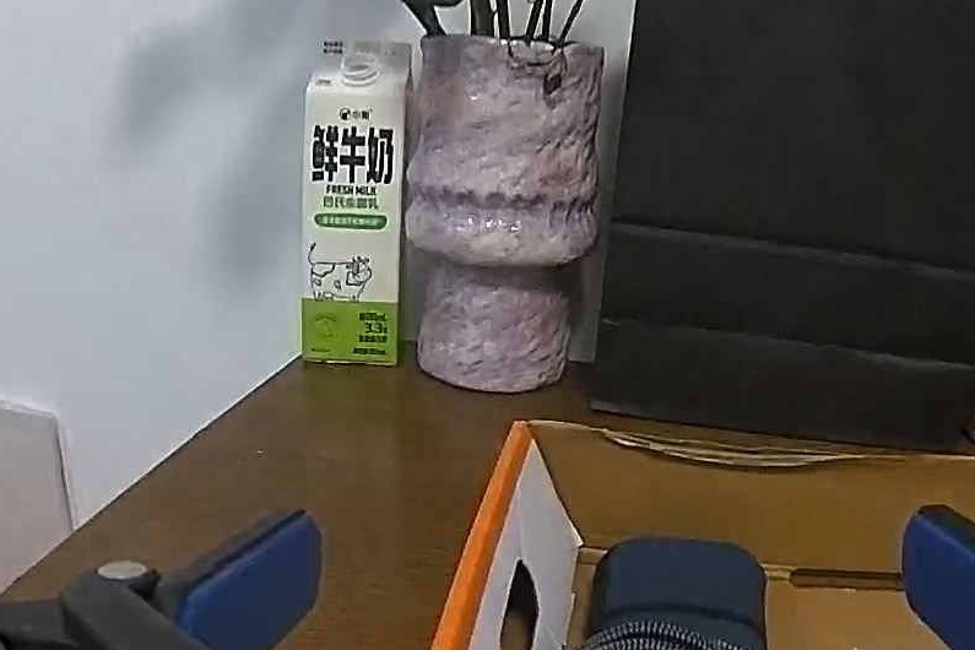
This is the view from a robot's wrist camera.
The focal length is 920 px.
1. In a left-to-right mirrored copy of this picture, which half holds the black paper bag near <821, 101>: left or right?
left
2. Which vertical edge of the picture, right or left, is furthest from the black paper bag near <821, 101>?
left
